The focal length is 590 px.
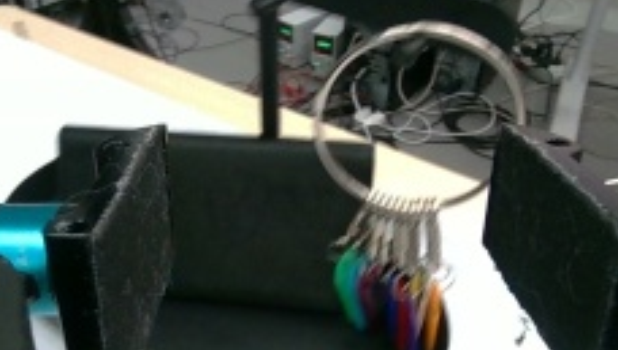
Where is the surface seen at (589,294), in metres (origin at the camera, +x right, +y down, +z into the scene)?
(0.039, 0.017, 0.083)

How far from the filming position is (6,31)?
0.684 metres

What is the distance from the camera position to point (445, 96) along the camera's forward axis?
5.840 ft

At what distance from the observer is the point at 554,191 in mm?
92

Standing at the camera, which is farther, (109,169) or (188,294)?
(188,294)

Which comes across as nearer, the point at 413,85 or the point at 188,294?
the point at 188,294

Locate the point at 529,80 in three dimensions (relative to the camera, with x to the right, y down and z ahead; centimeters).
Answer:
(69.0, -29.6, 189.2)

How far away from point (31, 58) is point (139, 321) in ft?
1.925

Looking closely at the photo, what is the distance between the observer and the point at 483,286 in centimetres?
36.7

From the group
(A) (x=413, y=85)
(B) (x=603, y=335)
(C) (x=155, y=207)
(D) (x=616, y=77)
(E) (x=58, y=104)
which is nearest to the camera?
(B) (x=603, y=335)

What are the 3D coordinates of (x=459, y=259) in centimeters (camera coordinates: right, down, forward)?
(9.7, 5.5, 38.5)

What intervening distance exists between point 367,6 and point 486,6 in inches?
1.99

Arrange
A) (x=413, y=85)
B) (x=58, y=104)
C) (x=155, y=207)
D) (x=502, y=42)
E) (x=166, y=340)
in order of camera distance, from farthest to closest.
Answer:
(x=413, y=85)
(x=58, y=104)
(x=166, y=340)
(x=502, y=42)
(x=155, y=207)

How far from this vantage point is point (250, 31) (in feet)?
7.056

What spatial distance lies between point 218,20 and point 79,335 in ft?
7.344

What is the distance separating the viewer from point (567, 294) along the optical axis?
88 mm

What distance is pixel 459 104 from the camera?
5.866ft

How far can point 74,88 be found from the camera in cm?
55.1

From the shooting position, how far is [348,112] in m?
1.681

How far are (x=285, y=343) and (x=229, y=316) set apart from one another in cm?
3.9

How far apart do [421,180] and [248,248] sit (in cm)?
18.6

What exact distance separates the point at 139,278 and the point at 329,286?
0.252 metres

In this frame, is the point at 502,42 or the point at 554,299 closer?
the point at 554,299
